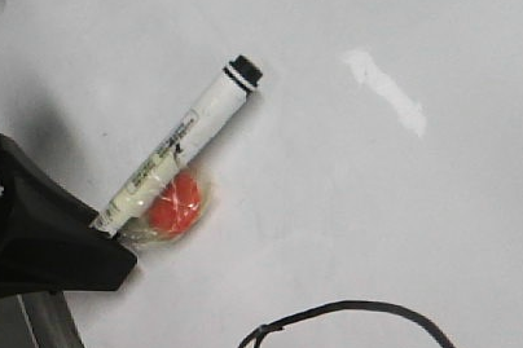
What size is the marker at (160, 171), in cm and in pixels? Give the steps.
True span ~ 9.7 cm
Opposite edges: (107, 233), (252, 64)
Span in the image = sqrt((252 - 107)**2 + (233 - 64)**2) = 223 px
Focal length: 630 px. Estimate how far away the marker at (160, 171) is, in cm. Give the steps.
Depth = focal length * true span / span in the image = 630 * 9.7 / 223 = 27.4 cm
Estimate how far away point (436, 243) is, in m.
0.211
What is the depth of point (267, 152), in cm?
26.1
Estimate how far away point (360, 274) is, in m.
0.226
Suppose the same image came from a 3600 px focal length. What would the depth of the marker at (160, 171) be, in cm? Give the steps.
Depth = focal length * true span / span in the image = 3600 * 9.7 / 223 = 156.6 cm
